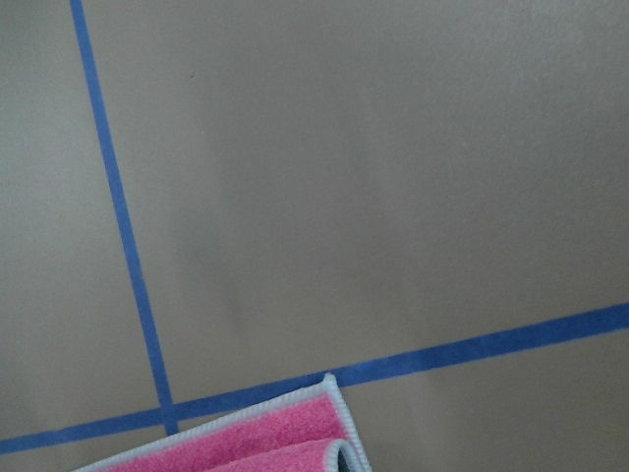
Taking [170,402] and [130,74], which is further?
[130,74]

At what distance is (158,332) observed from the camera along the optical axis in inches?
11.13

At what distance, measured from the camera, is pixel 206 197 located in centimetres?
27.3

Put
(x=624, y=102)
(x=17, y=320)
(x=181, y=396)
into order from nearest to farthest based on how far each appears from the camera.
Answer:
(x=624, y=102) < (x=181, y=396) < (x=17, y=320)

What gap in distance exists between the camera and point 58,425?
1.027 ft

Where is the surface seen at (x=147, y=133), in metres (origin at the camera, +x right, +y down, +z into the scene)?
(-0.107, -0.065, 0.292)

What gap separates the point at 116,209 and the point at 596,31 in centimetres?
28.3

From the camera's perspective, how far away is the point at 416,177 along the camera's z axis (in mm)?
225

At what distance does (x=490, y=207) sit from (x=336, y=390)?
4.73 inches

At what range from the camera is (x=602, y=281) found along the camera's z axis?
0.193m

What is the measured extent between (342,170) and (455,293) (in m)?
0.085

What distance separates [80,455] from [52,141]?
0.719 feet

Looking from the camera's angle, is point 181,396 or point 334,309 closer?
point 334,309

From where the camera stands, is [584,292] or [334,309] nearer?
[584,292]

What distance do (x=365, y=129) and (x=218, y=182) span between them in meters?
0.093

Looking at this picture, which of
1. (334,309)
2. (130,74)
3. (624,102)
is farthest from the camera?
(130,74)

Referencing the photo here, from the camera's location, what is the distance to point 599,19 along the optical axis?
19.7cm

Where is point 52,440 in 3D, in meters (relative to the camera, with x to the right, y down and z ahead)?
(-0.182, 0.143, 0.314)

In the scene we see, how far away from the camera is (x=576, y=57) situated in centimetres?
20.0

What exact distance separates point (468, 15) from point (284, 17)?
10.0 centimetres

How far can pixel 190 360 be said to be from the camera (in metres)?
0.273

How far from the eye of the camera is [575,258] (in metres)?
0.198

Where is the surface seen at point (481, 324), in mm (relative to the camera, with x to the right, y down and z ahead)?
(78, 42, 211)
